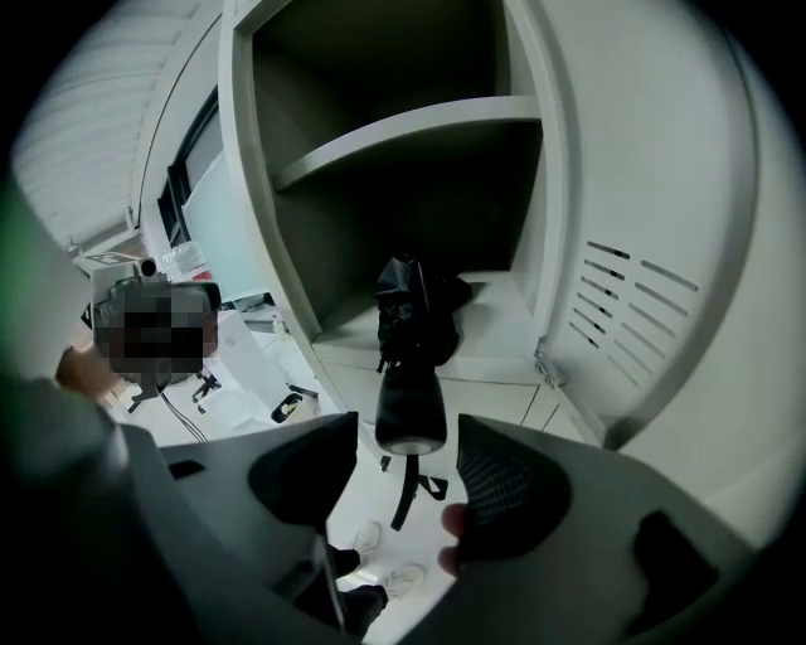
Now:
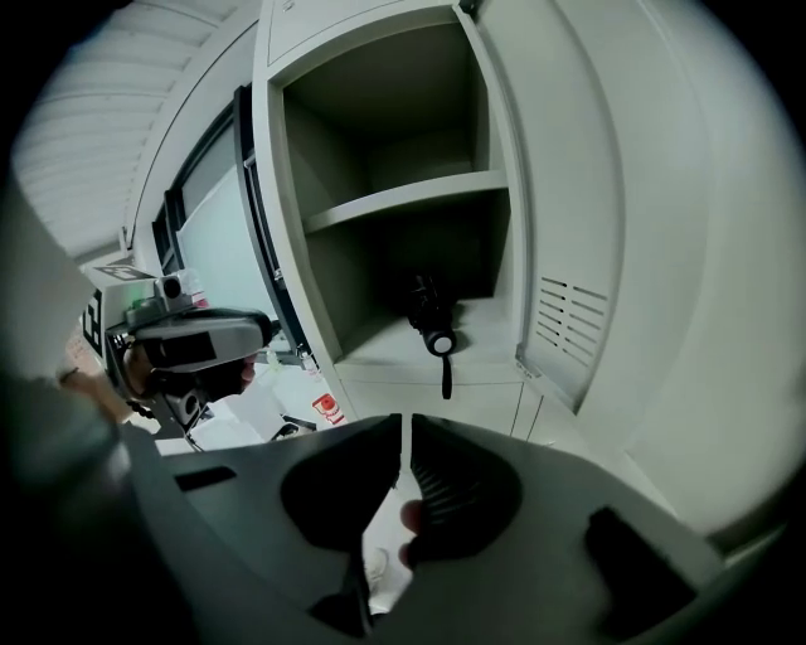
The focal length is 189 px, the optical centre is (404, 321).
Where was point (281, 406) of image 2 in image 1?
[287, 375]
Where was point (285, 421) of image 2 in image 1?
[290, 390]
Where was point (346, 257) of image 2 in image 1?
[336, 218]
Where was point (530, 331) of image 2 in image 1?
[561, 322]
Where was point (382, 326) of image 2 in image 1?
[372, 301]
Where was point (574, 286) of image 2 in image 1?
[643, 260]
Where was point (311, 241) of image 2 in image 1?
[285, 197]
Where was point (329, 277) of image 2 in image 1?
[310, 241]
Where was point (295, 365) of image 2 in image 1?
hidden
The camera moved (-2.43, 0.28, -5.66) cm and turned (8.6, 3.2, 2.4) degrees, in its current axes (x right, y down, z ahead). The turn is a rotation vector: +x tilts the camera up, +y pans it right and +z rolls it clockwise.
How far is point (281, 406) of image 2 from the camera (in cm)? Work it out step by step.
In image 1: (287, 375)
Lens distortion: too large to triangulate
Depth ≈ 125.2 cm
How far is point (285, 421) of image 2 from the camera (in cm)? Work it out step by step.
In image 1: (290, 390)
Lens distortion: too large to triangulate
Depth ≈ 116.9 cm
